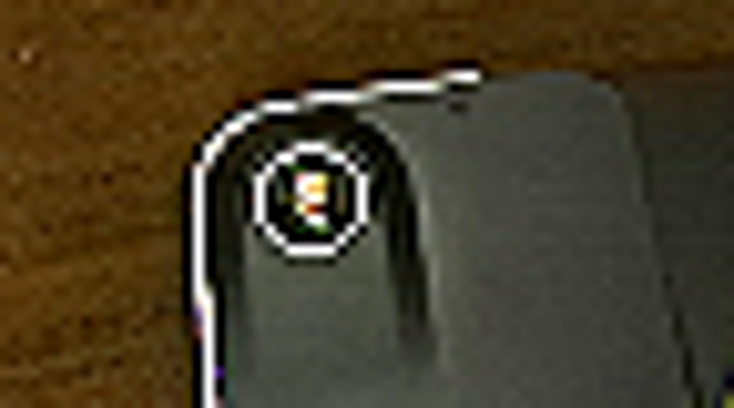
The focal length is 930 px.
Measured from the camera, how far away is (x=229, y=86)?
0.766m

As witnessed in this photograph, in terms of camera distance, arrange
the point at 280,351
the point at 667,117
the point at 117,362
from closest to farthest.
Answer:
1. the point at 280,351
2. the point at 667,117
3. the point at 117,362

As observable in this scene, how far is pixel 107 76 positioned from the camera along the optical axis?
760 mm

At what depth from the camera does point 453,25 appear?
78.0 cm

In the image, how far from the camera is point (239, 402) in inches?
17.72

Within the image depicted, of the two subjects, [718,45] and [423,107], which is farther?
[718,45]

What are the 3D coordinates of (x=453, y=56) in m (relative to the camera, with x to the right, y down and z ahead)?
(0.073, -0.124, 0.773)

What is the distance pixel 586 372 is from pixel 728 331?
0.343 ft

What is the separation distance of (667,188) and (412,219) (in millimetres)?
166

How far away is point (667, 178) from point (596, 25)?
29.0cm

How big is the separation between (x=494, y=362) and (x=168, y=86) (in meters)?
0.411

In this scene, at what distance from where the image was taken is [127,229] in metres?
0.746

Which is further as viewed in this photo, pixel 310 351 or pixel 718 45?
pixel 718 45

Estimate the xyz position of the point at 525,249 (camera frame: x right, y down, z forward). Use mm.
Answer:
(81, 24, 469)

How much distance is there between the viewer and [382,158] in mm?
473

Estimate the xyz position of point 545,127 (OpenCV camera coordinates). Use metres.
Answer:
(0.095, -0.041, 0.484)

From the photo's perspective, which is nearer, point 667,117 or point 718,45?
point 667,117

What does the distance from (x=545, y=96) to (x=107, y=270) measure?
39.2cm

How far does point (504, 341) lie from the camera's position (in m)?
0.458

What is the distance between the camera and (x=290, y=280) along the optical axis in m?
0.459

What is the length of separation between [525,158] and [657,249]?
0.280 ft

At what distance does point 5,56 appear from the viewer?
76.0 cm

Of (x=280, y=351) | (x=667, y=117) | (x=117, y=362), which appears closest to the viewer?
(x=280, y=351)
